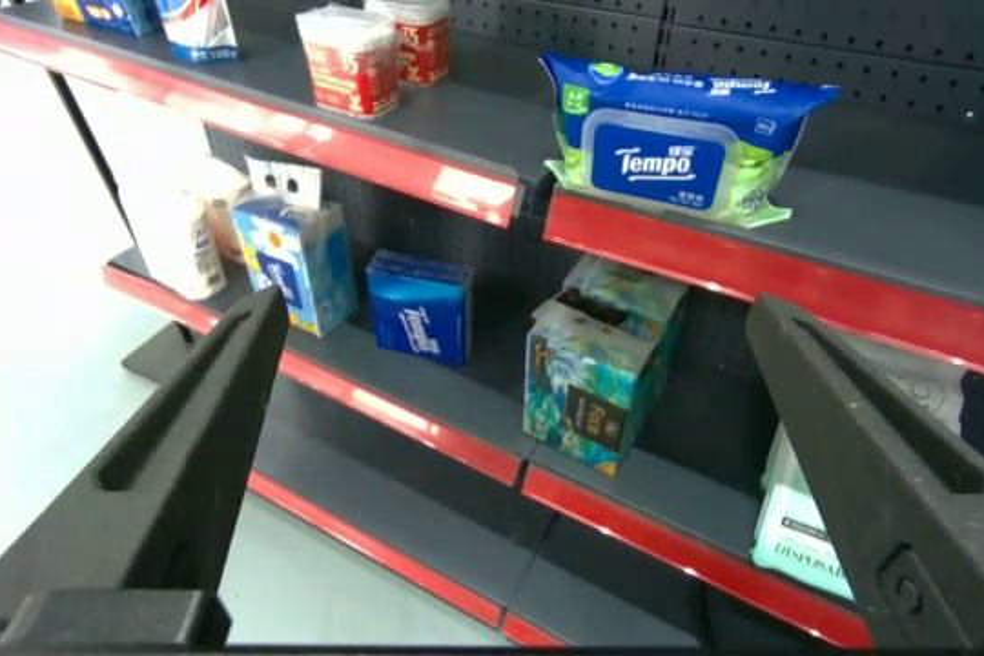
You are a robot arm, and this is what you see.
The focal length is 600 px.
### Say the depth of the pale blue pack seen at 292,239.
I'd estimate 85.5 cm.

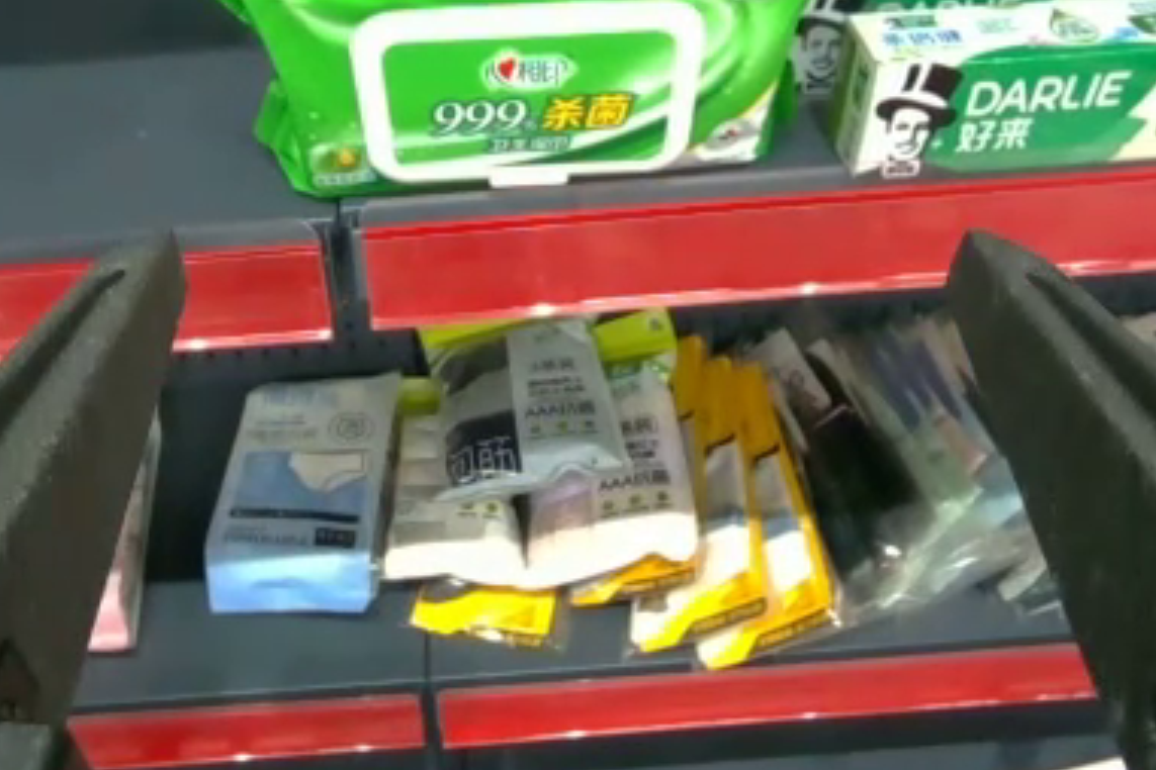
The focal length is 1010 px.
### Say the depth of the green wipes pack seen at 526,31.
I'd estimate 32.4 cm.

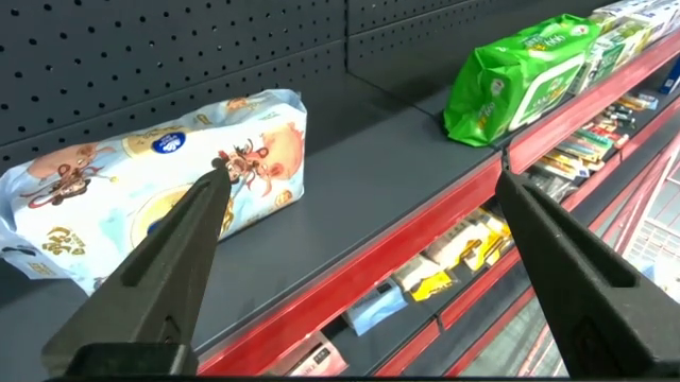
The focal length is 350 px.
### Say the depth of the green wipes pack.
I'd estimate 35.1 cm.

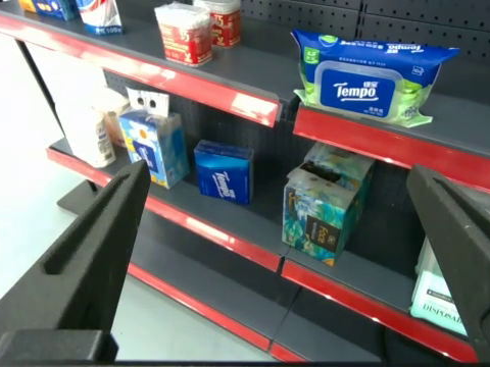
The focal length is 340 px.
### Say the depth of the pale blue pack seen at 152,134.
I'd estimate 85.6 cm.

